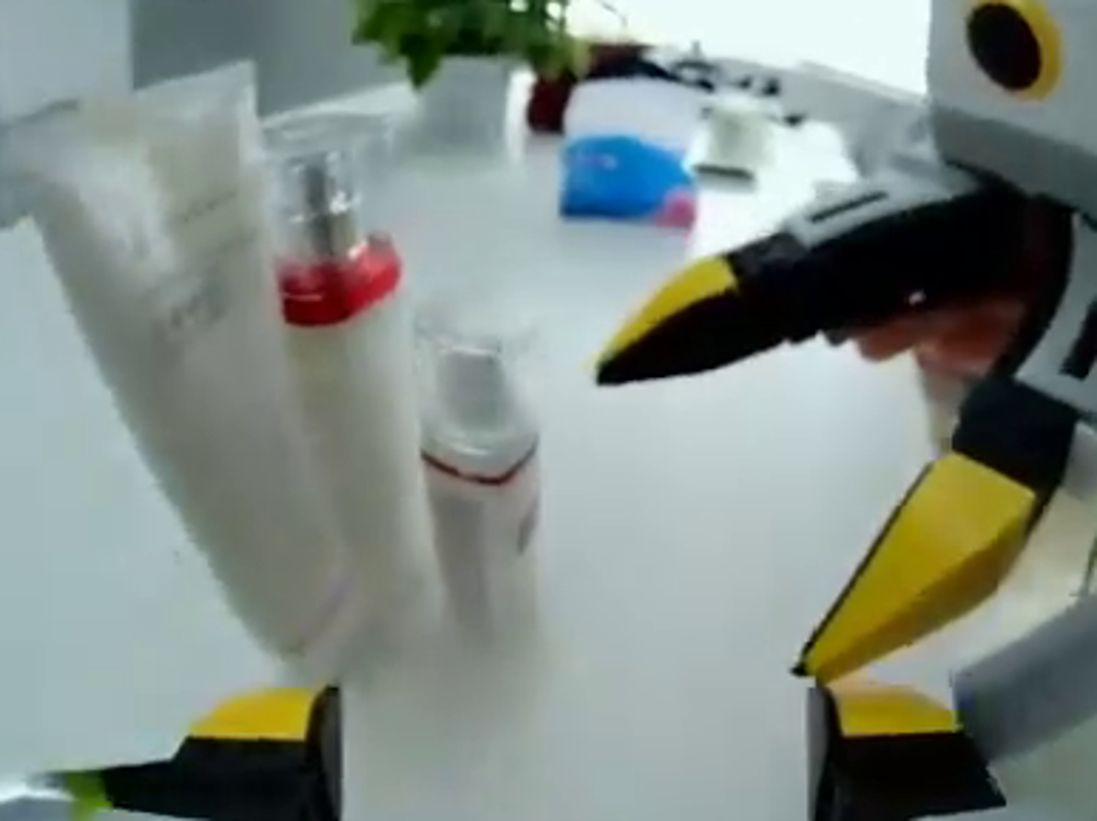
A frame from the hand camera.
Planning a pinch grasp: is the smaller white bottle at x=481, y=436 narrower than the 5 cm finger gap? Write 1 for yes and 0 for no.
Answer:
1
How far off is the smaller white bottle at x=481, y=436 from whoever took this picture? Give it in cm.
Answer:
15.6 cm
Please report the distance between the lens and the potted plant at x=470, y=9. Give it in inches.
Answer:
25.9 in
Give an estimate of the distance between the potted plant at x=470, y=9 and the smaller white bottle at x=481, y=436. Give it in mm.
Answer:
763 mm
